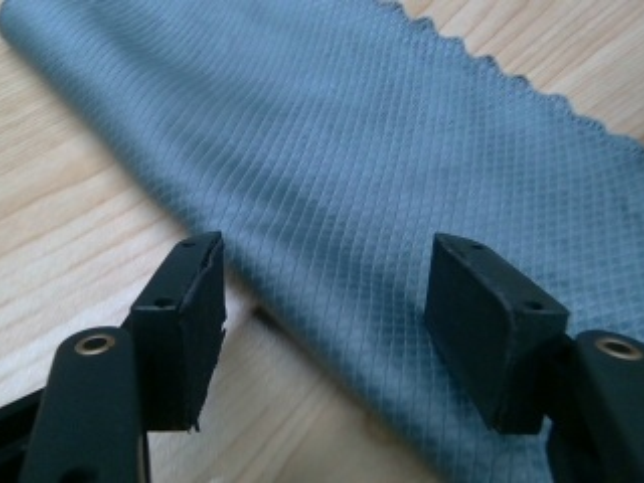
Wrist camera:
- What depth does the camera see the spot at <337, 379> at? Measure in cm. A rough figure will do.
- 11cm.
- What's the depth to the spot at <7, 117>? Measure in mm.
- 142mm.
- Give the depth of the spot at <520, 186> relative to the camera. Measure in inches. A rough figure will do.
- 5in.
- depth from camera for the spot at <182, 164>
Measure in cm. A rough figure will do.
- 12cm.
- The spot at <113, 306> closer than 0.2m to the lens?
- Yes.
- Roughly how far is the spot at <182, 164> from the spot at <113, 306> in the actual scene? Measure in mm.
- 45mm.
